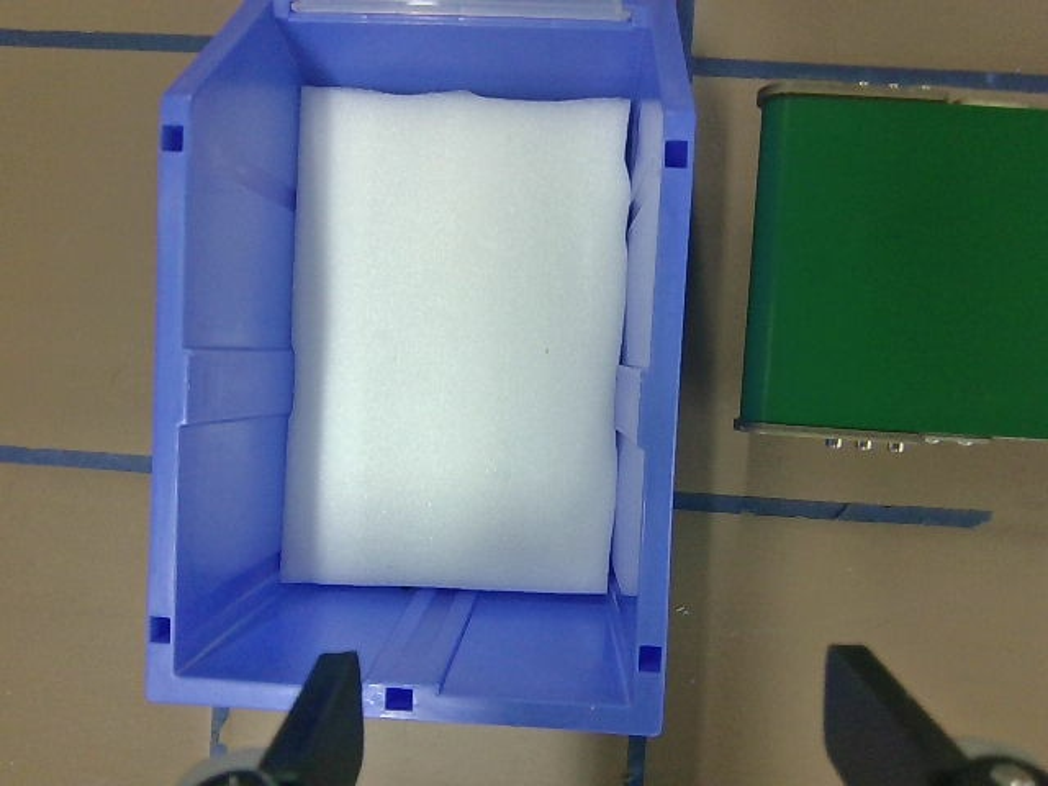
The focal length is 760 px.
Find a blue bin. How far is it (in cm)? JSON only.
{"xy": [514, 659], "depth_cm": 32.1}
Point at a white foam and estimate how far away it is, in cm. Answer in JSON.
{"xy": [460, 254], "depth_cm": 37.9}
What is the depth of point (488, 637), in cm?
33.9
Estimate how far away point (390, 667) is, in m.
0.306
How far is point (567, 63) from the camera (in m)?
0.361
